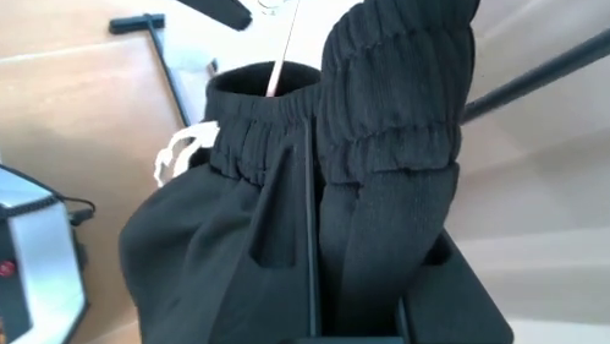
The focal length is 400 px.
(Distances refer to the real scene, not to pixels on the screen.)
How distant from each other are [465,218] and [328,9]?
507 millimetres

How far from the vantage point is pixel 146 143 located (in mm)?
1206

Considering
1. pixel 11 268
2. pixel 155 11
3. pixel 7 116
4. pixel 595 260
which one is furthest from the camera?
pixel 155 11

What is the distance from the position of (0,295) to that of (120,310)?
33.2cm

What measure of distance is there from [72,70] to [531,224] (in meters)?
1.259

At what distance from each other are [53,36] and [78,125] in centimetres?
29.6

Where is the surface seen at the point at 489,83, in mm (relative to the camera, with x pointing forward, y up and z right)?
(675, 153, 320)

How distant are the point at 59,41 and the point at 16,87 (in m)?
0.190

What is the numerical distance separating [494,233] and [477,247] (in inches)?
2.51

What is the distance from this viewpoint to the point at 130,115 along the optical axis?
1208 mm

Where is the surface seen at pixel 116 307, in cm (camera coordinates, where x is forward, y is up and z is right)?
(106.0, -36.3, -50.5)

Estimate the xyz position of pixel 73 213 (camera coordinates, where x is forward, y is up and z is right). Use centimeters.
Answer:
(90.0, -9.5, -53.0)

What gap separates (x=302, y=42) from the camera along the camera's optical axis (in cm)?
86.5

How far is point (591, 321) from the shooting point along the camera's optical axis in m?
0.624

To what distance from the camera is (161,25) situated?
1.325 m

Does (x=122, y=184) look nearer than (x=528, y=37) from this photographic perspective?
No

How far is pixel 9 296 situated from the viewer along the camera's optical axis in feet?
2.552

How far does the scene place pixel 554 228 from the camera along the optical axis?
0.639m

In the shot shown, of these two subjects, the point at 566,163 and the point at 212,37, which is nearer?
the point at 566,163

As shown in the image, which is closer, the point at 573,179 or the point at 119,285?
the point at 573,179

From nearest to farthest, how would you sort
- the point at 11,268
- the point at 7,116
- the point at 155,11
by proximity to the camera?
the point at 11,268 → the point at 7,116 → the point at 155,11

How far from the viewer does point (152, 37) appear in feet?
4.283

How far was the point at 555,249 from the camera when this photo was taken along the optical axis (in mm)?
646
